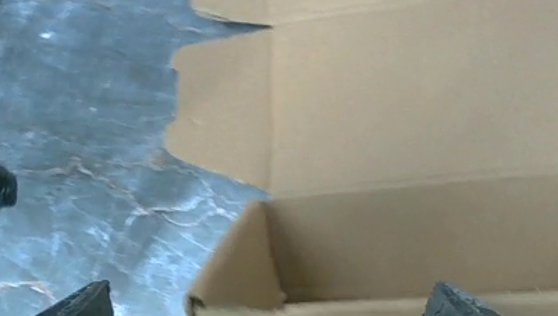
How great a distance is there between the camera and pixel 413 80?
0.284 meters

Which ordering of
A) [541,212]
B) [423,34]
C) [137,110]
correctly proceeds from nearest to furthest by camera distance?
[541,212] → [423,34] → [137,110]

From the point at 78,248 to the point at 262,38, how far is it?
14.1cm

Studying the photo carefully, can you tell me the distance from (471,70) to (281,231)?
113mm

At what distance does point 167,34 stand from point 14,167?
0.359 ft

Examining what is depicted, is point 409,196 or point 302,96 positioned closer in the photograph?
point 409,196

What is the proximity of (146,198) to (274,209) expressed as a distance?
0.226ft

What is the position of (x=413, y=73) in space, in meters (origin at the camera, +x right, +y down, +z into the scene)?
(0.063, -0.039, 0.285)

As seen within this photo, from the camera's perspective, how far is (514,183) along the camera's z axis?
0.259 m

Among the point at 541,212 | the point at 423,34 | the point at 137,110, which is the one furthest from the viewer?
the point at 137,110

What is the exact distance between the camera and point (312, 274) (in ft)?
0.866

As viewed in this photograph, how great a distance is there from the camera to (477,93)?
0.275 metres

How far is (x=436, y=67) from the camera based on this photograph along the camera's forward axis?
283 millimetres

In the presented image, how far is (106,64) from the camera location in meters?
0.329

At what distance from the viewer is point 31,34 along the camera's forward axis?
0.349m

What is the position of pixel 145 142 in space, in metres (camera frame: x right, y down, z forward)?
(-0.068, -0.007, 0.309)

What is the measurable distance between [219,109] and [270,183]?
49mm

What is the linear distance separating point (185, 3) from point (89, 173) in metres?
0.103

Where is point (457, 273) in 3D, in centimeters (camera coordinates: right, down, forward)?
(7.6, 4.9, 25.2)

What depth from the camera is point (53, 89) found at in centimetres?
33.3

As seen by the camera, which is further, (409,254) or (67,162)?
(67,162)

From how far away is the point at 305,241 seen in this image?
267mm

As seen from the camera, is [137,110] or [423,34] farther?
[137,110]
